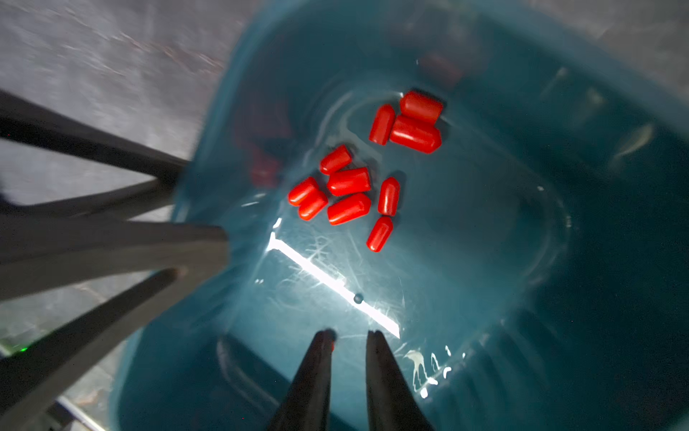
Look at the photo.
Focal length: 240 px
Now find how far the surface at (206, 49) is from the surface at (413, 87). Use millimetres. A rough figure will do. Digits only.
119

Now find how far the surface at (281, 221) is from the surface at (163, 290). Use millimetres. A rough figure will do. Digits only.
79

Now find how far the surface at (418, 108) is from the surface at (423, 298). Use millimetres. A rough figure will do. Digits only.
97

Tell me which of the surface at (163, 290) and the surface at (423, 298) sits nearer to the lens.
surface at (163, 290)

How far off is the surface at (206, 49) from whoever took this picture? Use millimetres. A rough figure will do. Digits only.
138

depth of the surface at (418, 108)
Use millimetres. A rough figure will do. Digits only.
113

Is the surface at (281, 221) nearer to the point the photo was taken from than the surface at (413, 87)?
no

